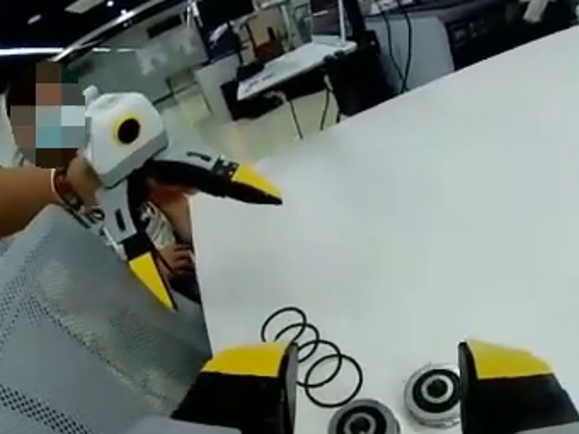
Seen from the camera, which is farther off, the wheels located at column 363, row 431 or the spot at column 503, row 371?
Comparing the spot at column 503, row 371 and the wheels located at column 363, row 431, the more distant object is the wheels located at column 363, row 431.

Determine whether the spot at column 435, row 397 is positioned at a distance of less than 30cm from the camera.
Yes

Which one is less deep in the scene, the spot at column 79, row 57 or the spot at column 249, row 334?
Looking at the spot at column 79, row 57 and the spot at column 249, row 334, the camera sits closer to the spot at column 249, row 334.

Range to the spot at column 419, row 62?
In camera coordinates, the spot at column 419, row 62 has a depth of 202.1cm.

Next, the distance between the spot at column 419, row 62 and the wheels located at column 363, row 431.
The Euclidean distance from the spot at column 419, row 62 to the wheels located at column 363, row 431 measures 227.6cm.

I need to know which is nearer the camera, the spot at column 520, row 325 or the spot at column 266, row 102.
Between the spot at column 266, row 102 and the spot at column 520, row 325, the nearer to the camera turns out to be the spot at column 520, row 325.

